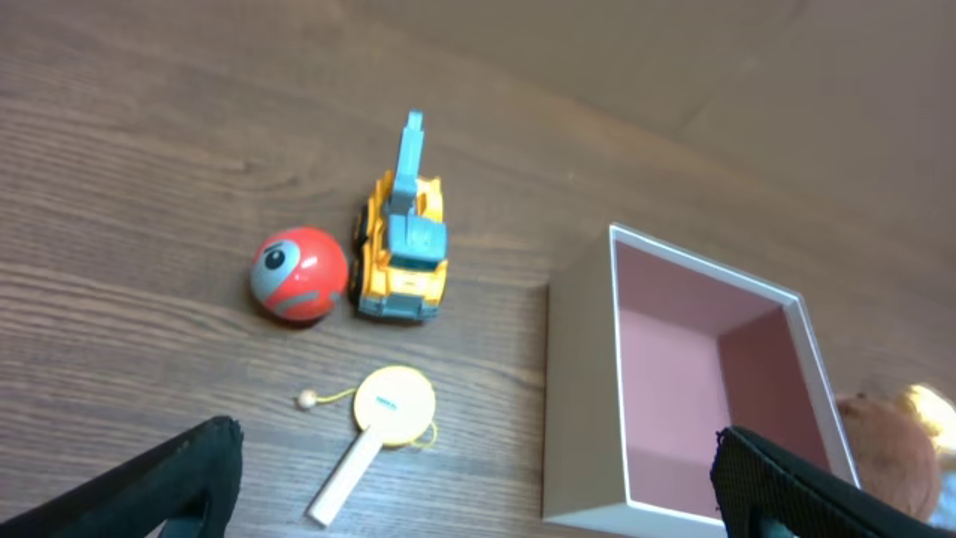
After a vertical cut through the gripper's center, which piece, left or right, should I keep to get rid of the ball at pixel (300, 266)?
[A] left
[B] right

B

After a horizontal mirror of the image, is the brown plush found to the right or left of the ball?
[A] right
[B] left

B

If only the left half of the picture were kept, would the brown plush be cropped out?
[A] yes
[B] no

A

